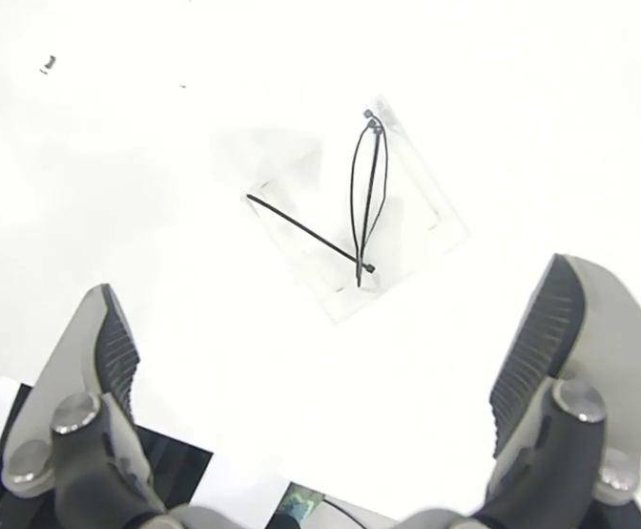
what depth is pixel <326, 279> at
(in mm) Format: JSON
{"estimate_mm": 282}
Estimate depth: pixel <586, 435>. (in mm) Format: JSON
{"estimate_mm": 71}
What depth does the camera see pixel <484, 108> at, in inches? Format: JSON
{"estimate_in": 9.8}
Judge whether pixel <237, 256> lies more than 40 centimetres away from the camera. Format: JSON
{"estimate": false}
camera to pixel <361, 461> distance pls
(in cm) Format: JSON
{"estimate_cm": 32.1}
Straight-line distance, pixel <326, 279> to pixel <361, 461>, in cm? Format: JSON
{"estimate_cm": 14.6}
